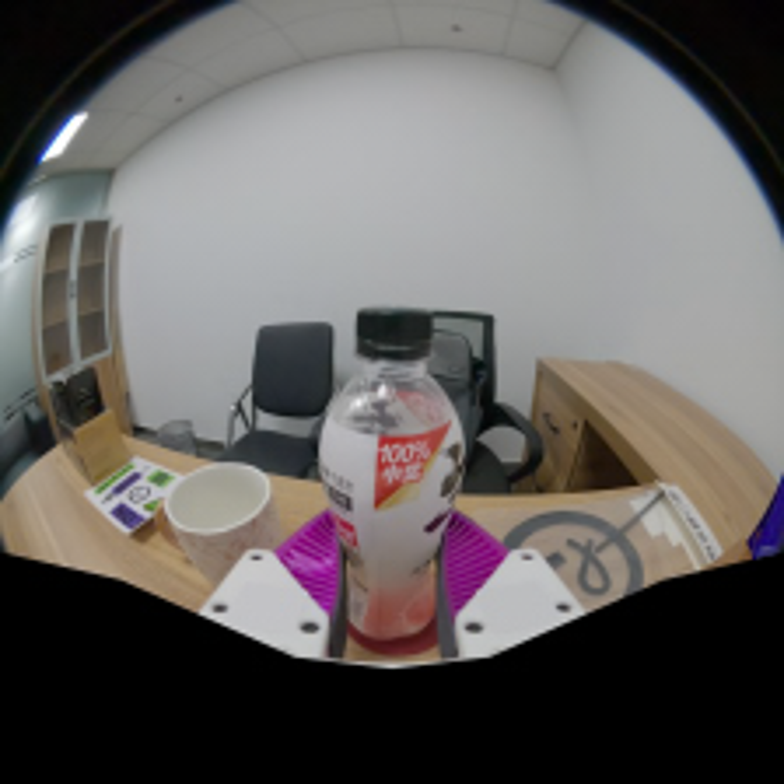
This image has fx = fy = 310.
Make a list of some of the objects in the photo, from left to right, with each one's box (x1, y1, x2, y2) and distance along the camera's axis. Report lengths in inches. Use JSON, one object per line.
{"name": "white ceramic cup", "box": [164, 462, 284, 584], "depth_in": 8.7}
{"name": "black office chair", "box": [220, 322, 332, 480], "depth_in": 47.8}
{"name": "black office chair", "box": [427, 312, 542, 494], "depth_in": 34.3}
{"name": "black backpack", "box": [427, 329, 486, 462], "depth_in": 34.6}

